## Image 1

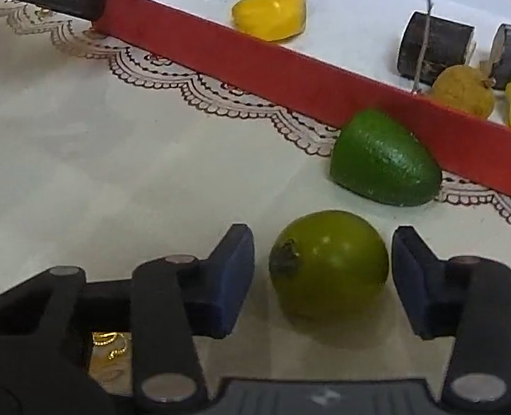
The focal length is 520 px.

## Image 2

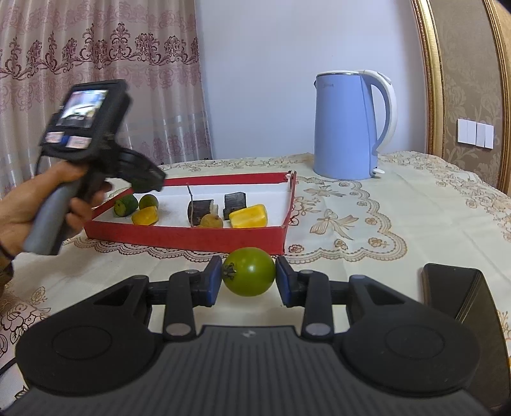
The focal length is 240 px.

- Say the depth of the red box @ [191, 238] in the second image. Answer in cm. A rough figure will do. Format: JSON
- {"result_cm": 26}
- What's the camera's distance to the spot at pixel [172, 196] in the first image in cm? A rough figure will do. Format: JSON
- {"result_cm": 20}
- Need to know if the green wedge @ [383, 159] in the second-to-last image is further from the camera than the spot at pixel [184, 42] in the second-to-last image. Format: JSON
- {"result": false}
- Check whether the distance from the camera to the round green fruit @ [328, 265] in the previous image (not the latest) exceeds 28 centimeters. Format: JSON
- {"result": false}
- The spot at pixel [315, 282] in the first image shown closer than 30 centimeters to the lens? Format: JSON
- {"result": true}
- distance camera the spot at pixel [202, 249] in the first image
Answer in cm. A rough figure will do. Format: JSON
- {"result_cm": 18}
